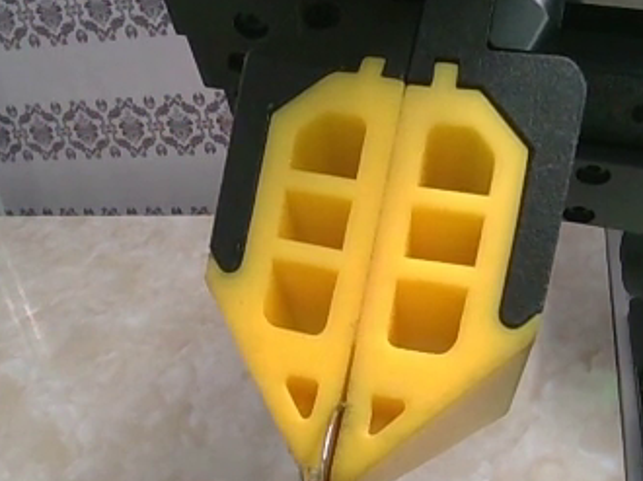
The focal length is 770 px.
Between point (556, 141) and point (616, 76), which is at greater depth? point (616, 76)
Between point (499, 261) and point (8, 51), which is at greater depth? point (8, 51)
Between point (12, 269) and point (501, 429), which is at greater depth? point (12, 269)
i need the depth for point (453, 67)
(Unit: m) 0.119m
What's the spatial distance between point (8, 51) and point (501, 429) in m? 0.682m
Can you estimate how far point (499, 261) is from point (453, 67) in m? 0.031m
